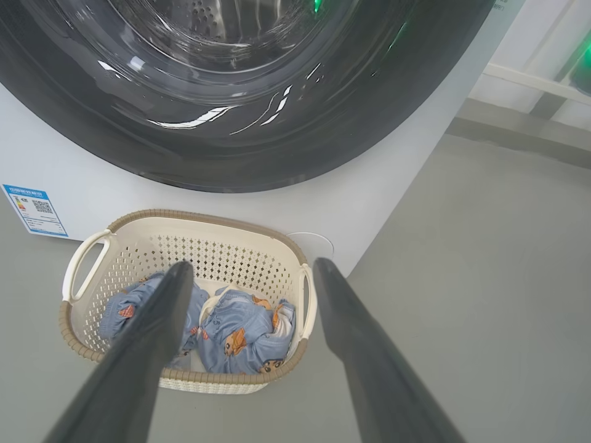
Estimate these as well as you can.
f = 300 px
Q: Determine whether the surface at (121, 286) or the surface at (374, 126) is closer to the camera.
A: surface at (374, 126)
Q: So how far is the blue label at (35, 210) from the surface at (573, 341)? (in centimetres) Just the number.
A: 100.4
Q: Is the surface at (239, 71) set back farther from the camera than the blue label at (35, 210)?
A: no
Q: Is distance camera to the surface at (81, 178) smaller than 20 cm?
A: no
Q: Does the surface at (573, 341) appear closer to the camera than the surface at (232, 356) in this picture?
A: no
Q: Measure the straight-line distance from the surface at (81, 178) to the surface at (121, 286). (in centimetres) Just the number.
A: 16.2
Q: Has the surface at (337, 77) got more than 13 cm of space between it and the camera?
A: yes
